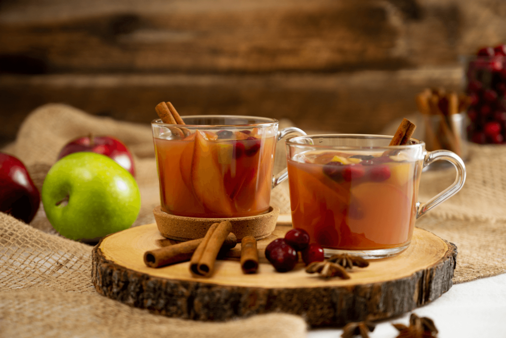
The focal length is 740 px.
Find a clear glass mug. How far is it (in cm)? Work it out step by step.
Pixel: (361, 190)
Edges: (290, 189), (456, 192)
Size in pixels = sqrt((456 - 290)**2 + (192 - 189)**2) = 166 px
Real size ~ 10.8 cm
Depth = focal length * real size / size in pixels = 740 * 10.8 / 166 = 48.1 cm
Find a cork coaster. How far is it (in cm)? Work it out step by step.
Pixel: (203, 225)
Edges: (156, 225), (275, 224)
Size in pixels = sqrt((275 - 156)**2 + (225 - 224)**2) = 119 px
Real size ~ 8.4 cm
Depth = focal length * real size / size in pixels = 740 * 8.4 / 119 = 52.2 cm
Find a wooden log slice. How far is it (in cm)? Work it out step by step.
Pixel: (271, 284)
Edges: (91, 277), (450, 284)
Size in pixels = sqrt((450 - 91)**2 + (284 - 277)**2) = 359 px
Real size ~ 22.1 cm
Depth = focal length * real size / size in pixels = 740 * 22.1 / 359 = 45.6 cm
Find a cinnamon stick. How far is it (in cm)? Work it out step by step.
Pixel: (181, 252)
Edges: (144, 260), (236, 239)
Size in pixels = sqrt((236 - 144)**2 + (260 - 239)**2) = 94 px
Real size ~ 6.1 cm
Depth = focal length * real size / size in pixels = 740 * 6.1 / 94 = 48.0 cm
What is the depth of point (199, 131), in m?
0.51
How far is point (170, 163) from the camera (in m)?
0.53
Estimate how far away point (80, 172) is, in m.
0.62
